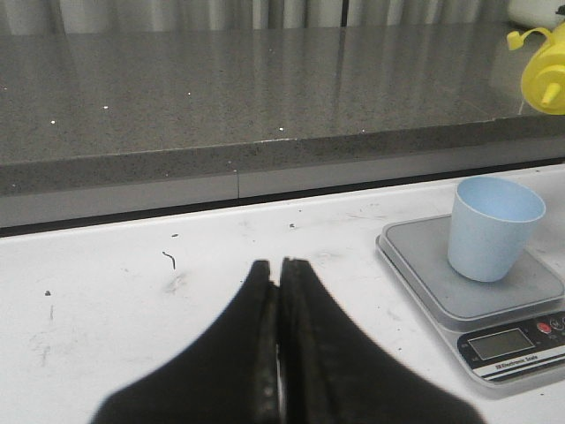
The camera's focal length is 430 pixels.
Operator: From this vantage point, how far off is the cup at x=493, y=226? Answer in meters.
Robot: 0.373 m.
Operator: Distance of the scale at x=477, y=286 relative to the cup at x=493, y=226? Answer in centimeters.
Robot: 7.5 cm.
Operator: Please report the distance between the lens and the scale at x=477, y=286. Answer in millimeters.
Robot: 417 mm.
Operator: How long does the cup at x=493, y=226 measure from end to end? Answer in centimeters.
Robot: 10.1 cm.
